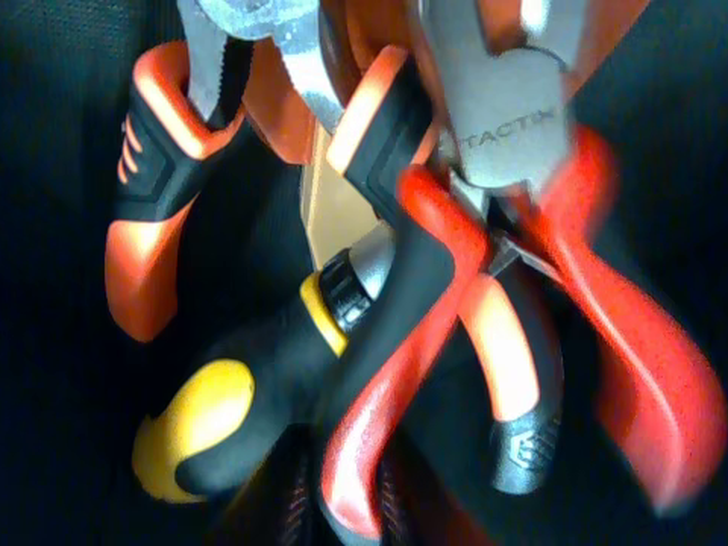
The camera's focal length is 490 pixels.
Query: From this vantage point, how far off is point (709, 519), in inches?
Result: 4.4in
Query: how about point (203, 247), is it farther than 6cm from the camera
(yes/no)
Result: Yes
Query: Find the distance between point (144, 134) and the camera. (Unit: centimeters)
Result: 8.1cm
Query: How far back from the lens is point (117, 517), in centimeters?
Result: 10.3cm
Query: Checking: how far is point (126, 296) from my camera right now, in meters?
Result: 0.103m
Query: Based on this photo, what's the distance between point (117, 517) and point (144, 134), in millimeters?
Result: 81mm
